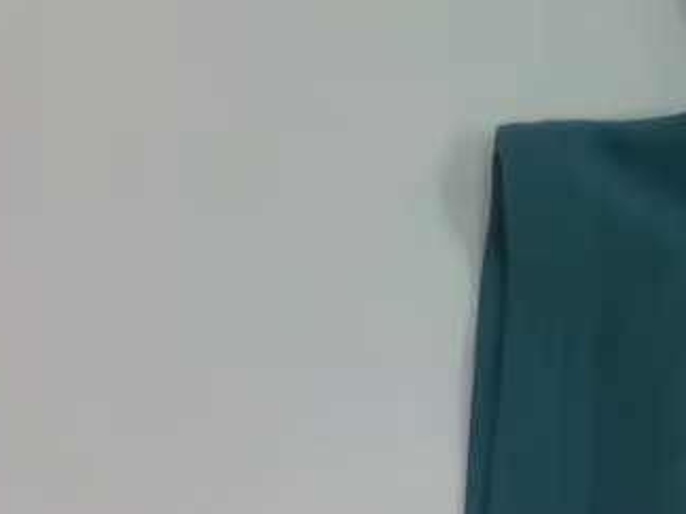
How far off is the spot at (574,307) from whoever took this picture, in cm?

About 25.5 cm.

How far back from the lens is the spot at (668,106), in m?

About 0.297 m.

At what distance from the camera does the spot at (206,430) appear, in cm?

About 24.8 cm.

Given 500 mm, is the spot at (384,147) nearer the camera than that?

Yes.

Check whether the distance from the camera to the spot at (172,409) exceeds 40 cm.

No.

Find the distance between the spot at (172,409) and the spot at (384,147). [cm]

About 7.7 cm.

